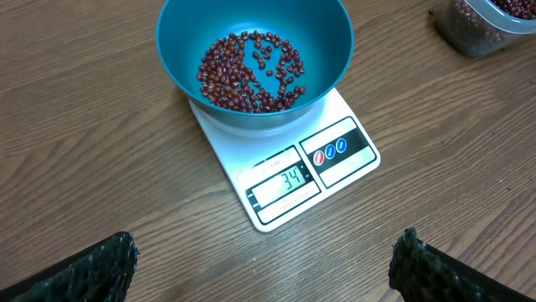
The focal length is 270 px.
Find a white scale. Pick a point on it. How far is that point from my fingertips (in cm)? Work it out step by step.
Where the fingertips would meet: at (266, 248), depth ~ 9.5 cm
White scale: at (291, 163), depth ~ 27.5 cm
Ahead = object depth - fingertip depth = 27.5 - 9.5 = 18.0 cm
Right of the fingertips ~ 2.3 cm
Down from the fingertips ~ -2.3 cm
Straight-line distance = sqrt(ahead**2 + right**2 + down**2) = sqrt(18.0**2 + 2.3**2 + (-2.3)**2) = 18.3 cm
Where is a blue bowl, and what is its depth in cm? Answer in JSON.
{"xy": [311, 23], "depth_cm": 27.9}
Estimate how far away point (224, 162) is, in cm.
26.9
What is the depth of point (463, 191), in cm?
29.6
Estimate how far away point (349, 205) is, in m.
0.283
